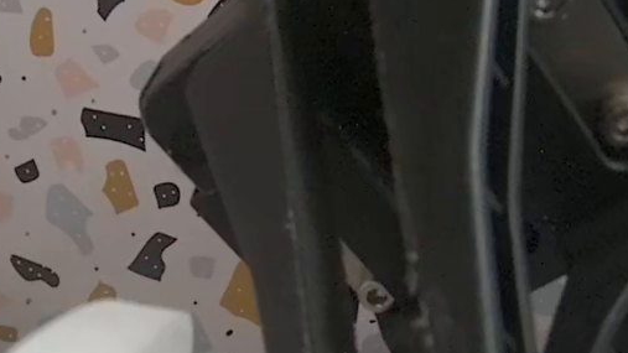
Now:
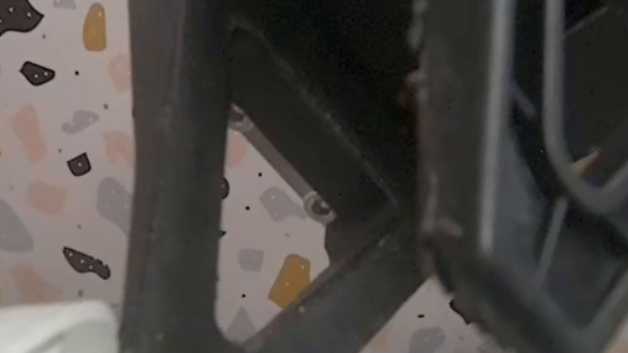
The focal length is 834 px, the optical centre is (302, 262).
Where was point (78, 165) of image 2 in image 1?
[26, 171]
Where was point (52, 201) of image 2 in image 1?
out of view
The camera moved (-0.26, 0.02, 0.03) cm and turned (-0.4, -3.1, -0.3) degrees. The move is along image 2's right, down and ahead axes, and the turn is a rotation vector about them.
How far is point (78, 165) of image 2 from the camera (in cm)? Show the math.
Match in image 1: (26, 171)
Lens distortion: small
Without the rotation = (26, 171) rotated by (0.4, 3.1, 0.3) degrees = (76, 165)
Parallax in x = 76 − 78 = -2 px, too small to triangulate
Depth by eye ≈ 68.4 cm
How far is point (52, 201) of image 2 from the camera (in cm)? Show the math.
Match in image 1: out of view, so can't triangulate
Depth by eye ≈ 69.6 cm
